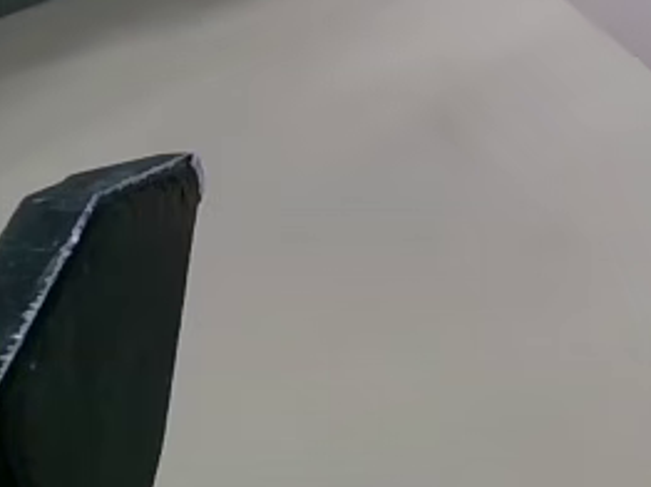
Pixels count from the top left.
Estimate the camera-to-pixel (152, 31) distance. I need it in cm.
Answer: 37.0
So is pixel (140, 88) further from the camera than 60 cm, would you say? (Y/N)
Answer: N
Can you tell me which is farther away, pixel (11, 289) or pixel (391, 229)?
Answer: pixel (391, 229)
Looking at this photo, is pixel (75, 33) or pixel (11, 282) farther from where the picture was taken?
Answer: pixel (75, 33)
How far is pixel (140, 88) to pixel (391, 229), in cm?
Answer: 11.3
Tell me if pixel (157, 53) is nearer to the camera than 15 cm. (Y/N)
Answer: N
